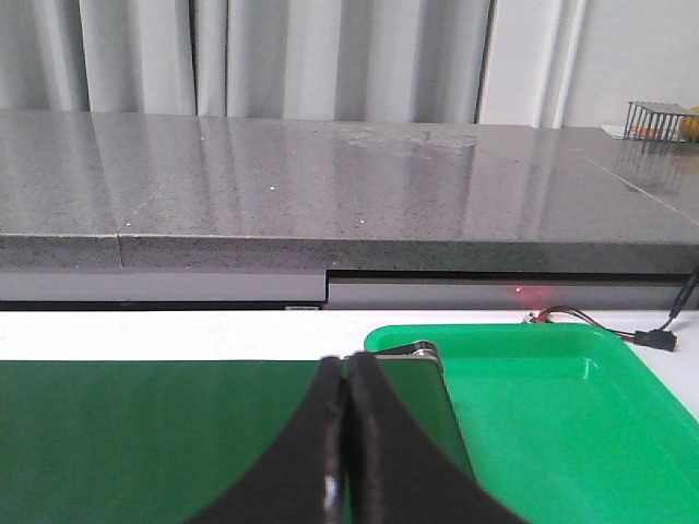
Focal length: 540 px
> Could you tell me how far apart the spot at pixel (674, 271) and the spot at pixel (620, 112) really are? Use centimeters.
66.0
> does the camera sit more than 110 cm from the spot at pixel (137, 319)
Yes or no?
no
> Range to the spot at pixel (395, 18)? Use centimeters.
106.4
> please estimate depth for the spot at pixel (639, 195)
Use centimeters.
76.1
